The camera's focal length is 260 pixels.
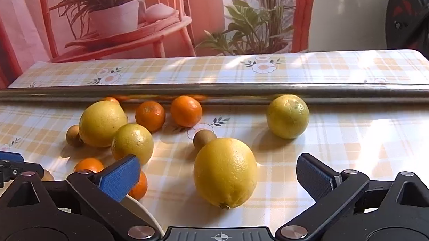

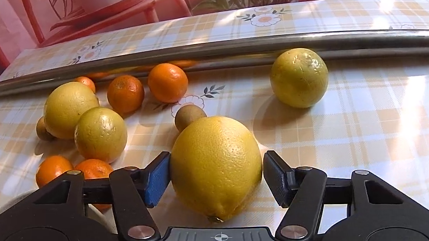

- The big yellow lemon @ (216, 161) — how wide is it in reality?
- 4.7 centimeters
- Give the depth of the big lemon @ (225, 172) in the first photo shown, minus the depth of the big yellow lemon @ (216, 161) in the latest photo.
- 7.6 centimeters
